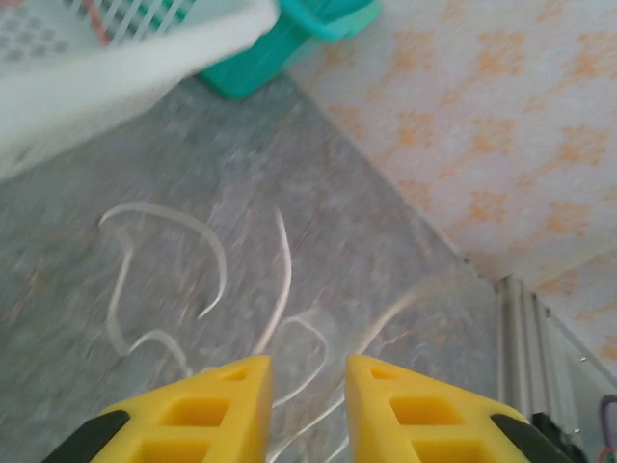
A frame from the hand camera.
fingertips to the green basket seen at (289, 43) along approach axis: 22.8 cm
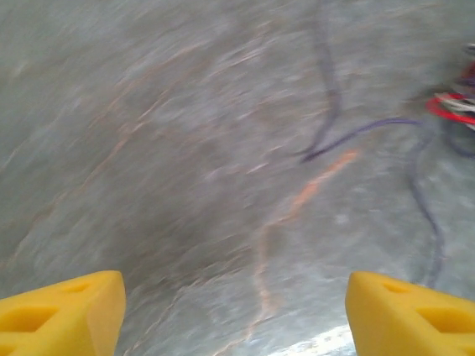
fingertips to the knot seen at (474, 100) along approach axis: 13.5 cm
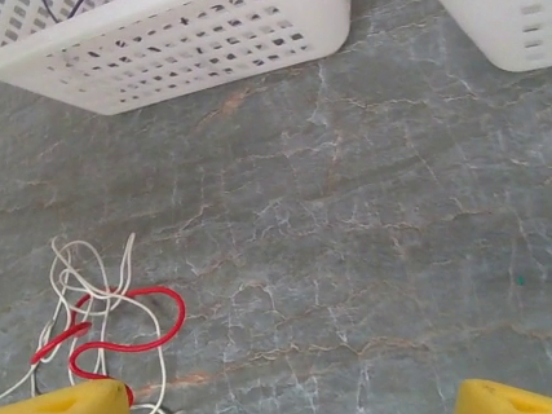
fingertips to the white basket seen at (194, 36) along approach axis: 20.4 cm
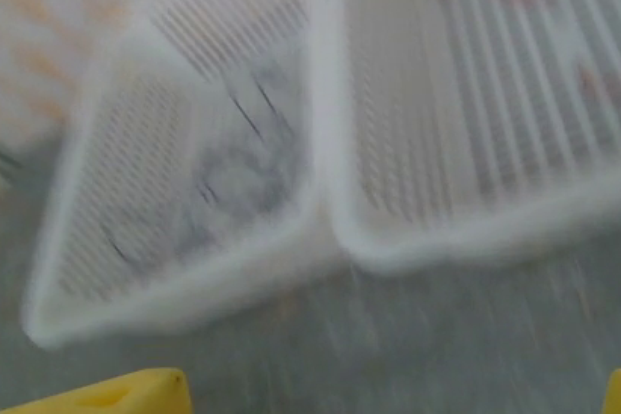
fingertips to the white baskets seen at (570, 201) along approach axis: 13.8 cm
